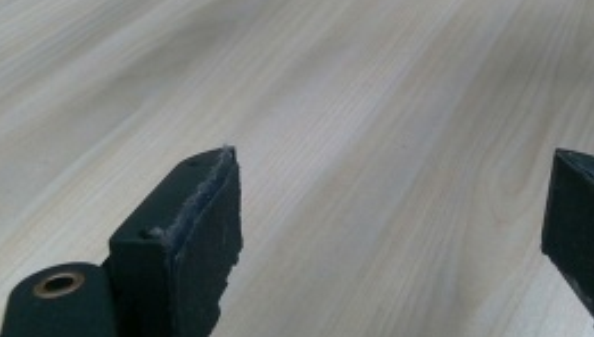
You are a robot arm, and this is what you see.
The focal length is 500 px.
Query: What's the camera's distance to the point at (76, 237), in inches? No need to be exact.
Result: 7 in
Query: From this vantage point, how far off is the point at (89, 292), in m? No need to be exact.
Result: 0.07 m
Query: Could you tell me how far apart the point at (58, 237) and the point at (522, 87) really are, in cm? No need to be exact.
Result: 20 cm
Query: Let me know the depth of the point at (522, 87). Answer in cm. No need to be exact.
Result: 22 cm
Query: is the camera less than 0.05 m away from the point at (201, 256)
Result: No
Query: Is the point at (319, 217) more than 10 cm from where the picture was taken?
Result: Yes
